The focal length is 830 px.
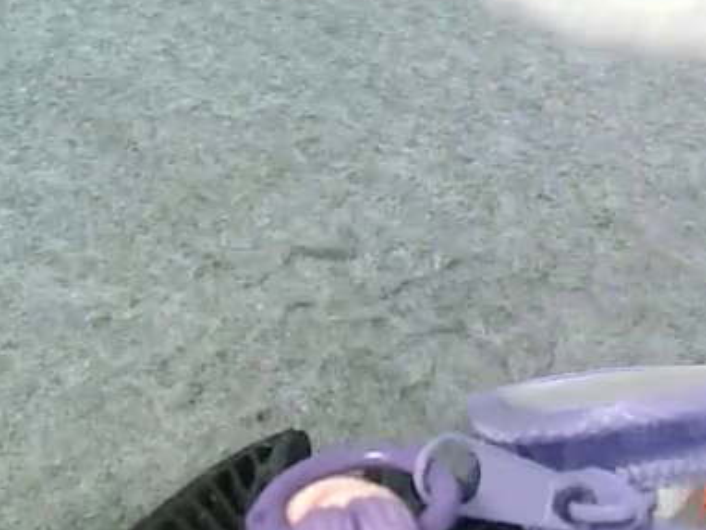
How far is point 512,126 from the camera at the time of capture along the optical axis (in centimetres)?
42.2

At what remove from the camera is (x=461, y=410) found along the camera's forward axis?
30.6cm

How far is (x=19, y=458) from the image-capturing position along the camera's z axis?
303 millimetres

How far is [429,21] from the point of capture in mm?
494

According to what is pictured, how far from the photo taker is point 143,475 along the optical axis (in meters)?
0.295

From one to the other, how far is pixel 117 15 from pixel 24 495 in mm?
319

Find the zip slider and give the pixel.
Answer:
(573, 501)

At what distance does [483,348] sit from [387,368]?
0.039 meters

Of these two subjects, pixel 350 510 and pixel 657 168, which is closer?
pixel 350 510

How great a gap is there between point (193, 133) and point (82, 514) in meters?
0.208

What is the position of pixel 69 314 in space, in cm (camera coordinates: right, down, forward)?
(-11.6, 2.1, 35.0)

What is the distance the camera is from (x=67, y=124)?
44.1 centimetres

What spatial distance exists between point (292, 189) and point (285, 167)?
0.054 ft

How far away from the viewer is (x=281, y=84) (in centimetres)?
45.7

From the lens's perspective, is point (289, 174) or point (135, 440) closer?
point (135, 440)

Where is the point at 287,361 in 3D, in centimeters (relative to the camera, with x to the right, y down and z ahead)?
(-2.6, 3.8, 32.7)

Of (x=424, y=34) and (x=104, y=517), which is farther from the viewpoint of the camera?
(x=424, y=34)

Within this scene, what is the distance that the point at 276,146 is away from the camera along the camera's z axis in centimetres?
41.8
